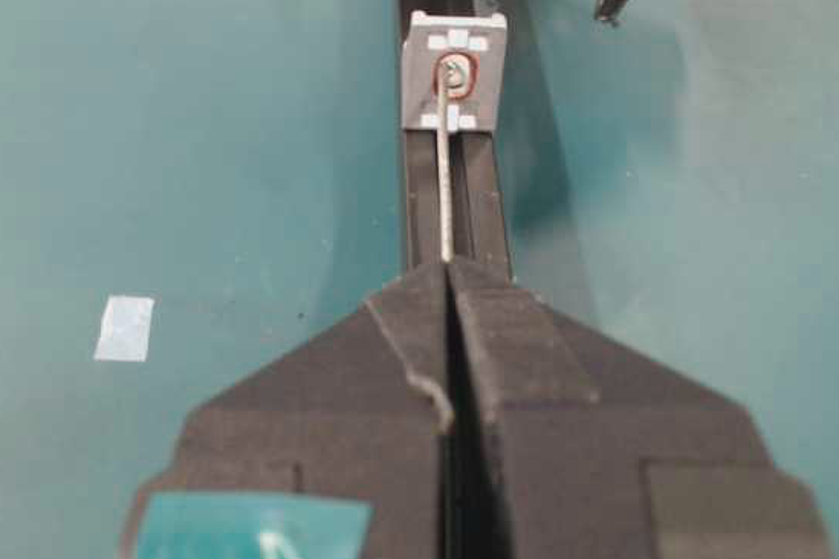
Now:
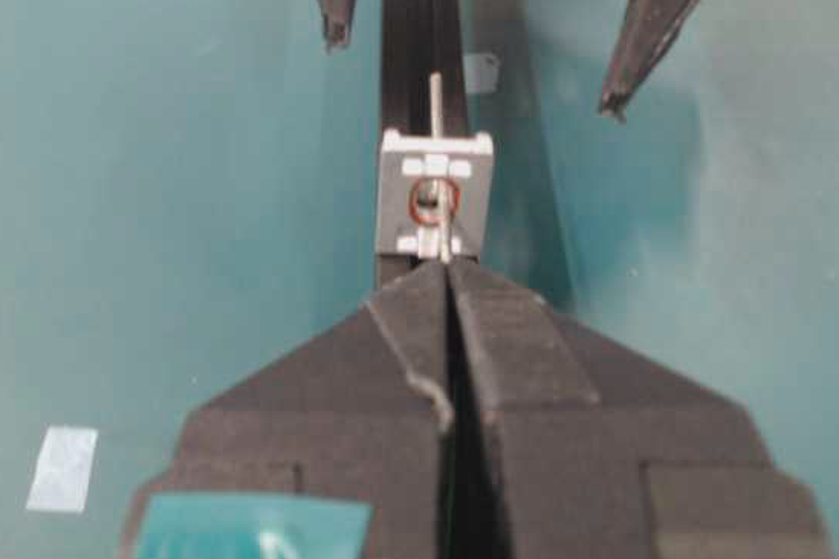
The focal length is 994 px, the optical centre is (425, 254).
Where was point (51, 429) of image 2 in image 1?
[111, 298]
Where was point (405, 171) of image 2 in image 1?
[430, 46]
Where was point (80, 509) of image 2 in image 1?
[142, 359]
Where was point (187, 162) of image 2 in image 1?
[219, 84]
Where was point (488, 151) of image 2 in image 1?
[502, 26]
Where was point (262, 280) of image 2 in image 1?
[293, 179]
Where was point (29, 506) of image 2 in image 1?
[97, 356]
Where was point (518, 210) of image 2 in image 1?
[521, 124]
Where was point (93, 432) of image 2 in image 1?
[150, 300]
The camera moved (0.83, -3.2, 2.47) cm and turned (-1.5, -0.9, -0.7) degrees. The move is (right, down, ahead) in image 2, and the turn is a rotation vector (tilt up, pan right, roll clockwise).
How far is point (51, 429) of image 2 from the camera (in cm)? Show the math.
Same point in image 1: (111, 298)
Lens distortion: small
Without the rotation = (111, 298) rotated by (1.5, 0.9, 0.7) degrees = (128, 268)
Parallax in y = 268 − 429 = -161 px
Pixels from centre = 268 − 254 = 14 px
Depth = (focal length × move down − pixels from centre × move ahead) ÷ parallax = (994 × (-3.2) − 14 × 2.47) ÷ (-161) = (-3180.8 − 34.58) ÷ (-161) = -3215.38 ÷ (-161) = 20.0 cm
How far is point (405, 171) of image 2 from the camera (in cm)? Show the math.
Same point in image 1: (430, 46)
Lens distortion: small
Without the rotation = (430, 46) rotated by (1.5, 0.9, 0.7) degrees = (448, 19)
Parallax in y = 19 − 171 = -152 px
Pixels from centre = 19 − 254 = -235 px
Depth = (focal length × move down − pixels from centre × move ahead) ÷ parallax = (994 × (-3.2) − (-235) × 2.47) ÷ (-152) = (-3180.8 − (-580.45)) ÷ (-152) = -2600.35 ÷ (-152) = 17.1 cm
